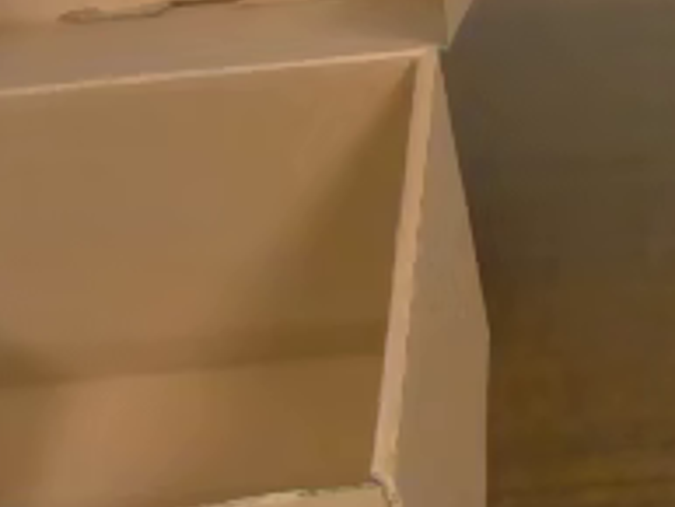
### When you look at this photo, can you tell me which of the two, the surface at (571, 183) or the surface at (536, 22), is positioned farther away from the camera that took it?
surface at (536, 22)

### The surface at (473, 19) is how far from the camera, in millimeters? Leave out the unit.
479

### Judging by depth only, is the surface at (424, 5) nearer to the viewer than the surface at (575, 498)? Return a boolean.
False

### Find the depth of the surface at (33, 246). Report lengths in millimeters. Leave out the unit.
332

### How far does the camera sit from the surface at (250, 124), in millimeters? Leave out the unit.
298

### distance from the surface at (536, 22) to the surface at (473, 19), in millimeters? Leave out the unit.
29

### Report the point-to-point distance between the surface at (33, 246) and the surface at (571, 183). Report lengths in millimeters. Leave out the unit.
166

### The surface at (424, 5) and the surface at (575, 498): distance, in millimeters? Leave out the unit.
153

